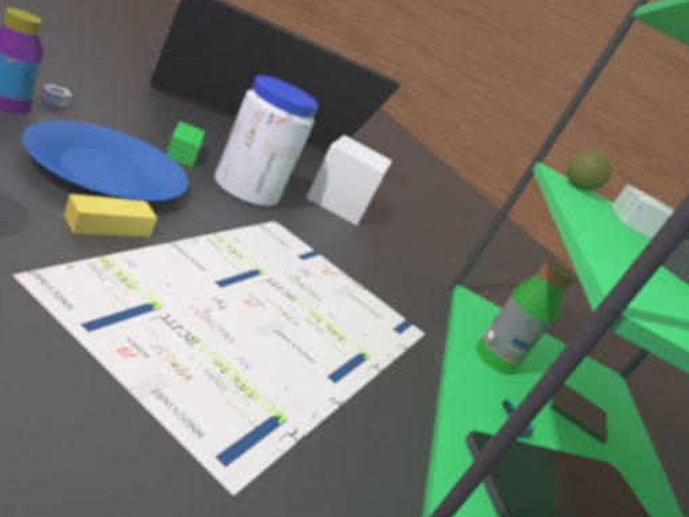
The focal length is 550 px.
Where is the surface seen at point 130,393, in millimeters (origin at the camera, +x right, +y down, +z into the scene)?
(-128, 81, 328)

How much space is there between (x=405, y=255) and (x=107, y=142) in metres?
0.377

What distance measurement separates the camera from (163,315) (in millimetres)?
399

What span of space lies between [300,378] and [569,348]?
0.684ft

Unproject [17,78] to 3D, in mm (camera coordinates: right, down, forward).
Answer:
(-324, -178, 540)

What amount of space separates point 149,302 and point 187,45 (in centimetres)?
46.9

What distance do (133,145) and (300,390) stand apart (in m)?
0.351

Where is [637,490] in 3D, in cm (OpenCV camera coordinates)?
(25.3, 20.0, 47.3)

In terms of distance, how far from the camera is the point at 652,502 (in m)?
0.467

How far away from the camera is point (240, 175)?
607mm

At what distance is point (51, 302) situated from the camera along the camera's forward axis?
1.184 feet

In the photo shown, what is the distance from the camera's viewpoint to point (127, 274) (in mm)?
421

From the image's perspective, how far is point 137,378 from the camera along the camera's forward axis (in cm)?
34.0

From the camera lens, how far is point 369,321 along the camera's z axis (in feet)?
1.730

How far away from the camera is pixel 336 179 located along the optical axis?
0.708m

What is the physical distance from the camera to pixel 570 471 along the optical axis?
436mm
